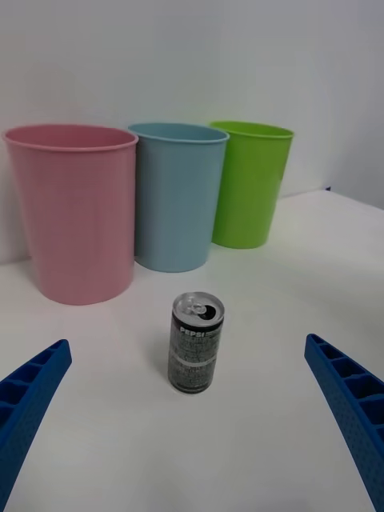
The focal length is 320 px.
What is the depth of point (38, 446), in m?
0.286
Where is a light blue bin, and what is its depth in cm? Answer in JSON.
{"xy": [178, 180], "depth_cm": 46.0}
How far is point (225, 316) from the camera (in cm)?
46.0
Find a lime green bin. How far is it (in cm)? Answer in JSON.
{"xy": [254, 164], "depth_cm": 54.9}
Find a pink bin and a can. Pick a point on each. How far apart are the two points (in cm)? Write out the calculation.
Pink bin: at (78, 200), depth ≈ 37.5 cm
Can: at (196, 326), depth ≈ 29.5 cm
Gap in the image plane ≈ 19.3 cm
Depth gap = 37.5 - 29.5 = 8.0 cm
Distance = sqrt(gap in the image plane^2 + depth gap^2) = sqrt(19.3^2 + 8.0^2) = 20.9 cm
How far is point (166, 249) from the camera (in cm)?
52.3
